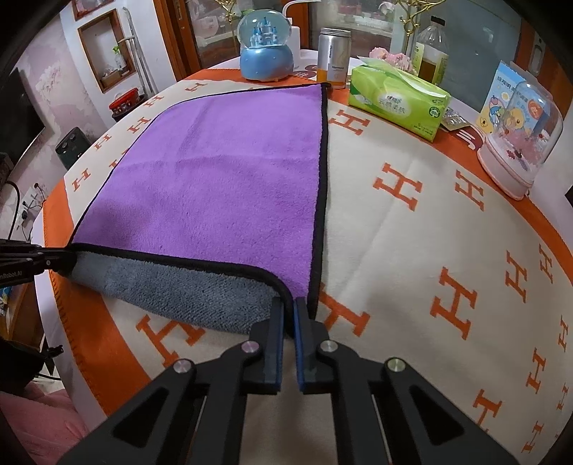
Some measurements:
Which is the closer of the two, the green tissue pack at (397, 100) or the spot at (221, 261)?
The nearer one is the spot at (221, 261).
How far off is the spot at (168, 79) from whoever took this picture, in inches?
Estimated at 36.7 in.
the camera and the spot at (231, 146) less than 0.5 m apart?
Yes
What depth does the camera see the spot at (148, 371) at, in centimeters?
Around 12.1 cm.
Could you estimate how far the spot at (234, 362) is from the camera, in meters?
Roughly 0.067 m from the viewpoint.
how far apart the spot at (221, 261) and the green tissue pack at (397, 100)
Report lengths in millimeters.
approx 274 mm
